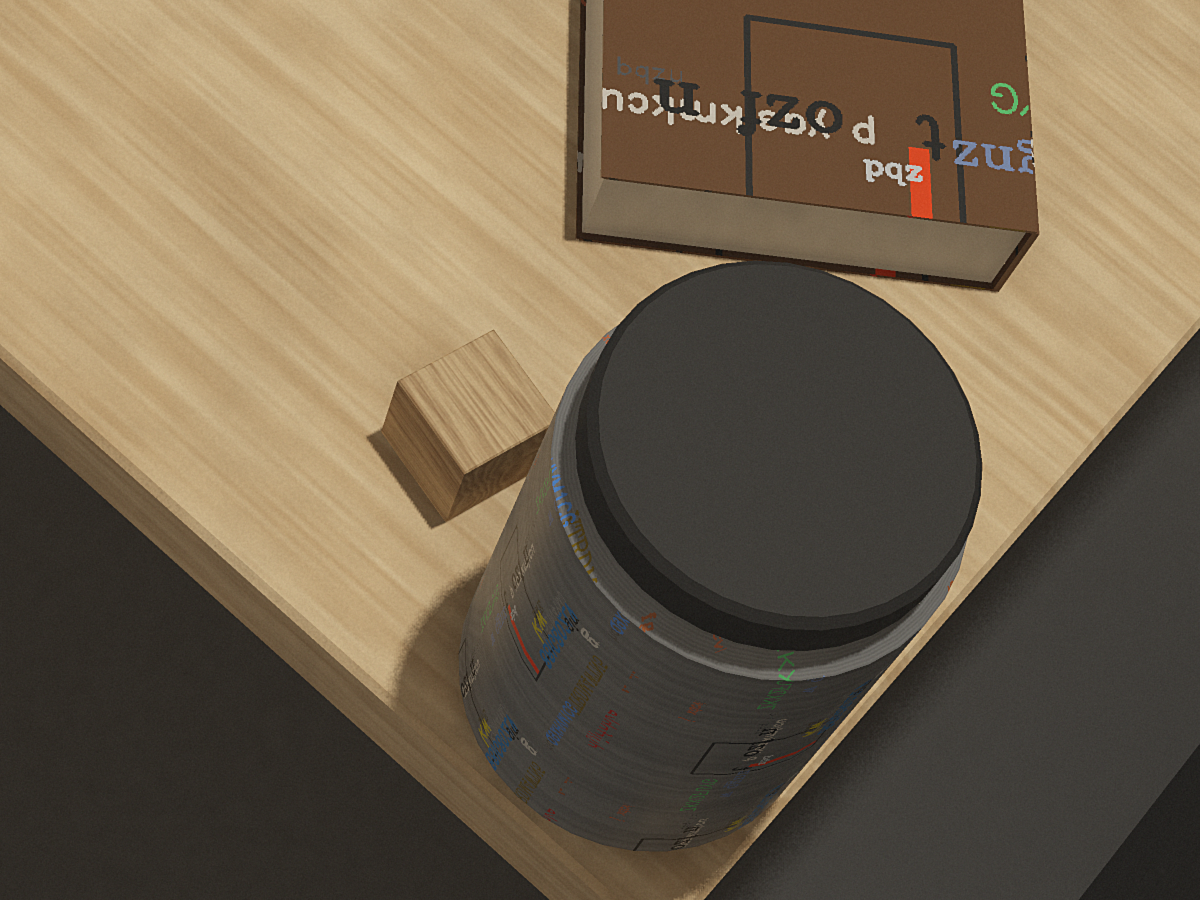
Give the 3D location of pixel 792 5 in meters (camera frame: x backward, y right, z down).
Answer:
(-0.717, 0.052, -0.119)

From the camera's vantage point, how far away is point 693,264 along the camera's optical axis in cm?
71.3

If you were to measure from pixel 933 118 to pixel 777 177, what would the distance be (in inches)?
1.97

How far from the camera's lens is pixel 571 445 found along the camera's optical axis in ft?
1.776

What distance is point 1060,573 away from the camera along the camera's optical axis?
172.9 centimetres

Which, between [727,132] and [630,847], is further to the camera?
[727,132]

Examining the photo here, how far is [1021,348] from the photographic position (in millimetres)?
724

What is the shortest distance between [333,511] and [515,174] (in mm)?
113

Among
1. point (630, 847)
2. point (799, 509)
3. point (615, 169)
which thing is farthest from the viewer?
point (615, 169)

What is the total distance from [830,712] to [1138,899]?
0.893m

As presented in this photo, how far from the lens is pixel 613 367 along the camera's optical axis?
53.2cm

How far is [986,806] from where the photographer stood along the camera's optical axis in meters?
1.645

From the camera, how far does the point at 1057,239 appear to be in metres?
0.742

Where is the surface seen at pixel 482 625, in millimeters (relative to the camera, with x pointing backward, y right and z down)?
(-613, -27, 40)

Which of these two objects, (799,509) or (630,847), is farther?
(630,847)

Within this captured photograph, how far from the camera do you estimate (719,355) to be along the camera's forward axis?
53.9 centimetres

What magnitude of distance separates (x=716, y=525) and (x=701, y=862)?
0.145 metres
